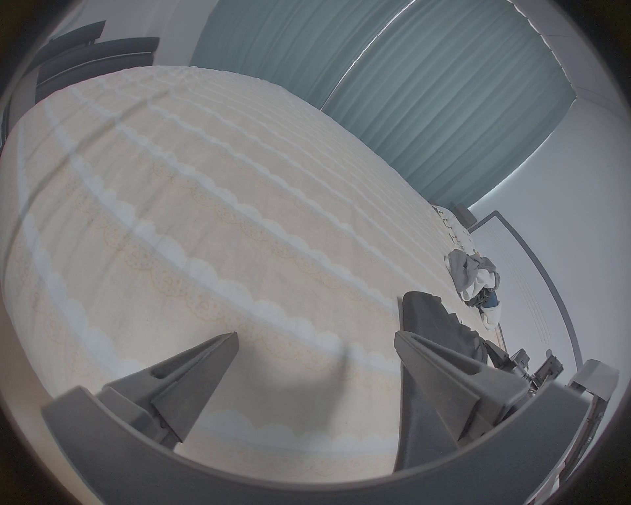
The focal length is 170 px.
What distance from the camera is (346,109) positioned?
3.802 ft

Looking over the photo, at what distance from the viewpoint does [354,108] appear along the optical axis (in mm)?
1137

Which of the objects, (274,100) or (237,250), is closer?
(237,250)

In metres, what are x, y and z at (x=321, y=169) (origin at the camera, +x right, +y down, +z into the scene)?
(0.014, -0.161, 0.309)

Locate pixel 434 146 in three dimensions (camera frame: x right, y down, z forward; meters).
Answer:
(1.046, -0.924, 1.143)

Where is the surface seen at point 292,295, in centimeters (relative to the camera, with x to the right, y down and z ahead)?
(-1.8, 3.5, 13.6)

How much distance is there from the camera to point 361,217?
0.283 metres

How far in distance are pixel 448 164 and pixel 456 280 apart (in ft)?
4.610

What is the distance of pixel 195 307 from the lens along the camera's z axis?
0.091 m

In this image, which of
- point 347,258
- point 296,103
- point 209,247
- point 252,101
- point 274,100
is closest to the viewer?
point 209,247

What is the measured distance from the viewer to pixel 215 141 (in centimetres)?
18.6

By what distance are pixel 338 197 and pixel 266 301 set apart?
214 millimetres

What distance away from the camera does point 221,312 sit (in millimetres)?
99

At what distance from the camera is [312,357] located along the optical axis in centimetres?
11.5

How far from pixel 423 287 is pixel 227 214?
0.331m

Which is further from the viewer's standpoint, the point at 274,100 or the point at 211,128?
the point at 274,100

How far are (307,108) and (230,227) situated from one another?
952mm

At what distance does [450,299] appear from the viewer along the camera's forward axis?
34.5 cm

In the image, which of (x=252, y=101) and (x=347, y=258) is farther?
(x=252, y=101)

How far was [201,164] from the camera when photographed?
0.153 meters

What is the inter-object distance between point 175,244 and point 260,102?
1.706 feet

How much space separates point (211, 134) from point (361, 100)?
1492mm

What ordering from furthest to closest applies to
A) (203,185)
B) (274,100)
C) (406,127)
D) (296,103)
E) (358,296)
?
1. (406,127)
2. (296,103)
3. (274,100)
4. (358,296)
5. (203,185)
